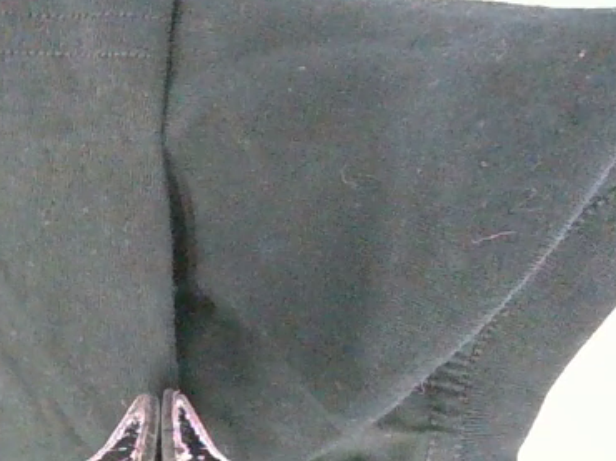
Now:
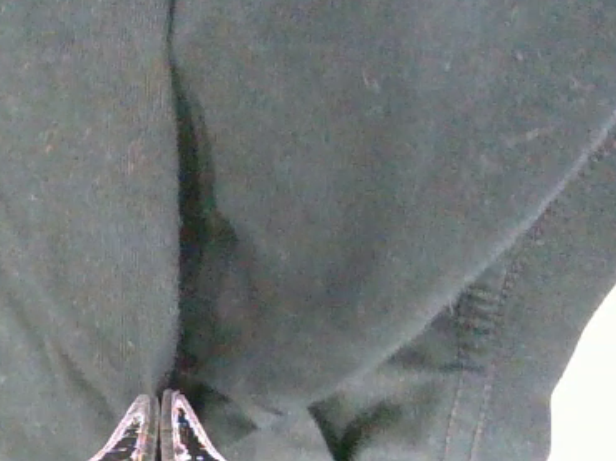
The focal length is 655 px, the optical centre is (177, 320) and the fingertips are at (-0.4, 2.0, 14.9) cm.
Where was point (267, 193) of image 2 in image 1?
[250, 273]
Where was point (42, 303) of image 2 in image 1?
[38, 362]
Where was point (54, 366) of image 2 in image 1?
[47, 421]
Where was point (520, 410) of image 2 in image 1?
out of view
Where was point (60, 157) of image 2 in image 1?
[58, 231]
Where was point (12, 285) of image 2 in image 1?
[9, 344]
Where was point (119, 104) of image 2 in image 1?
[115, 186]
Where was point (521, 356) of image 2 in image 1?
[489, 418]
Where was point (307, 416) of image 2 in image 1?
out of view
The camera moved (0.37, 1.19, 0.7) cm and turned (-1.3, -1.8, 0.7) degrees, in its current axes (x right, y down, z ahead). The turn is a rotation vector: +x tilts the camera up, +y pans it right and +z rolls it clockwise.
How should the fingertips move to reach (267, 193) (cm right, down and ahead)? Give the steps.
Same point in image 1: (250, 273)
Lens distortion: small
With the camera's turn undone = (250, 273) rotated by (1.3, 1.8, -0.7) degrees = (270, 257)
Disparity in y = 257 - 193 = 64 px
Pixels from centre = 257 - 320 = -63 px
Depth = (focal length * move down - pixels from centre * move ahead) / disparity = (655 * 1.19 - (-63) * 0.7) / 64 = (779.45 - (-44.1)) / 64 = 823.55 / 64 = 12.9 cm
Right of the camera = (x - centre x) * depth / focal length = (267 - 177) * 12.9 / 655 = 1.8 cm
Down from the camera = (y - centre y) * depth / focal length = (193 - 320) * 12.9 / 655 = -2.5 cm
Offset = (right, down, depth) - fingertips = (1.8, -2.5, 12.9) - (-0.4, 2.0, 14.9) = (2.2, -4.5, -2.0) cm
Between the fingers? no
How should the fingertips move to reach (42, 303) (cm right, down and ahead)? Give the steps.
Same point in image 1: (38, 362)
Lens distortion: small
With the camera's turn undone = (38, 362) rotated by (1.3, 1.8, -0.7) degrees = (60, 348)
Disparity in y = 348 - 303 = 45 px
Pixels from centre = 348 - 320 = 28 px
Depth = (focal length * move down - pixels from centre * move ahead) / disparity = (655 * 1.19 - 28 * 0.7) / 45 = (779.45 - 19.6) / 45 = 759.85 / 45 = 16.9 cm
Right of the camera = (x - centre x) * depth / focal length = (42 - 177) * 16.9 / 655 = -3.5 cm
Down from the camera = (y - centre y) * depth / focal length = (303 - 320) * 16.9 / 655 = -0.4 cm
Offset = (right, down, depth) - fingertips = (-3.5, -0.4, 16.9) - (-0.4, 2.0, 14.9) = (-3.1, -2.4, 2.0) cm
Between the fingers? no
